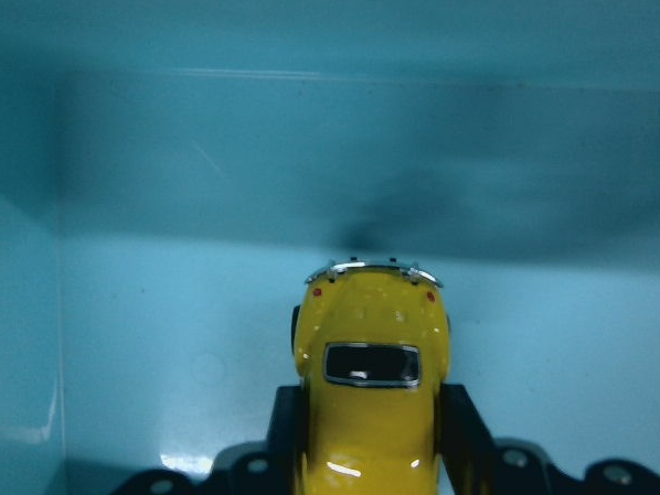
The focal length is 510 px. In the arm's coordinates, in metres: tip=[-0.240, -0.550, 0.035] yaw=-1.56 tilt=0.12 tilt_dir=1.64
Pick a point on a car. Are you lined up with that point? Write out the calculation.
Car: pixel (372, 374)
Going straight down, the gripper lands at: (371, 418)
Gap right in the image ≈ 0.001 m
Gap up in the image ≈ 0.023 m
Image right, in the arm's axes = (cos(yaw), sin(yaw)) = (cos(-1.56), sin(-1.56)) = (0.011, -1.000)
Image up, in the arm's axes = (-sin(yaw), cos(yaw)) = (1.000, 0.011)
Move = gap right × image right + gap up × image up = 0.001 × (0.011, -1.000) + 0.023 × (1.000, 0.011) = (0.023, -0.001) m
Goal = tip + move = (-0.240, -0.550) + (0.023, -0.001) = (-0.217, -0.551) m
Length of the move = √(0.023² + (-0.001)²) = 0.023 m
Lined up (within 0.02 m)? 0.023 ≥ 0.02, so no
